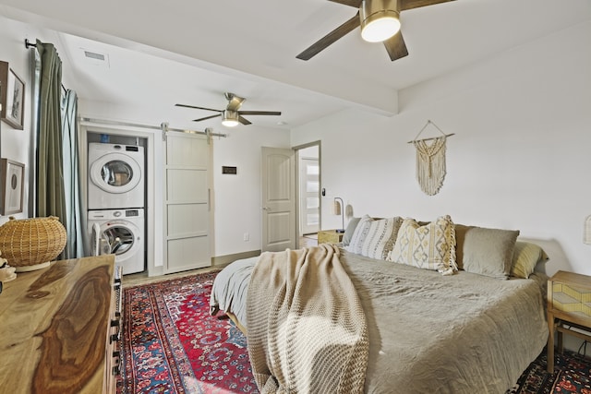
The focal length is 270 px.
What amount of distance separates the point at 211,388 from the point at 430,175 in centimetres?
285

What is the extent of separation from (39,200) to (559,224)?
3.96m

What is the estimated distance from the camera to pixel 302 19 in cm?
202

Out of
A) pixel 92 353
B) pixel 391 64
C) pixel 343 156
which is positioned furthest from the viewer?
pixel 343 156

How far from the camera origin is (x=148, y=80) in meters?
2.99

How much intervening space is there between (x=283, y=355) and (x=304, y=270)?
0.62 m

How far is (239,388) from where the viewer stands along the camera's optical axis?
5.67ft

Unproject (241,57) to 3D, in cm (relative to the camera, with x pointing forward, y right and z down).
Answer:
(223, -44, -114)

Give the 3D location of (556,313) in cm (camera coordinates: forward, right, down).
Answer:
(186, 178, 80)

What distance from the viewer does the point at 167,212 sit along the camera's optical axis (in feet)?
13.5

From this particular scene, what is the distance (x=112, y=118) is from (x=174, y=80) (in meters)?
1.40

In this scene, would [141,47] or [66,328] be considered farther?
[141,47]

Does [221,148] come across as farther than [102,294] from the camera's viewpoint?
Yes

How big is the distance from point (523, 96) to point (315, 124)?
9.45 ft

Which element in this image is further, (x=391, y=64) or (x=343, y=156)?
(x=343, y=156)

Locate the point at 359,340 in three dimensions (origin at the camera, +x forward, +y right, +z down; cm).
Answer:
(117, 28, 61)

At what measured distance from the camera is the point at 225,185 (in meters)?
4.71

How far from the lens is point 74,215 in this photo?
275 centimetres

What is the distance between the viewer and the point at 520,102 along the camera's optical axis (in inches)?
95.9

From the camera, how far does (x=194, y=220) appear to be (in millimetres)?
4344

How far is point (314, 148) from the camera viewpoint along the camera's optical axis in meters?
7.20

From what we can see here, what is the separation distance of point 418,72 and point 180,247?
3.96 metres

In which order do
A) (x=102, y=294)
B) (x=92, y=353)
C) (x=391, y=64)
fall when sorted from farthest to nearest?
(x=391, y=64) → (x=102, y=294) → (x=92, y=353)
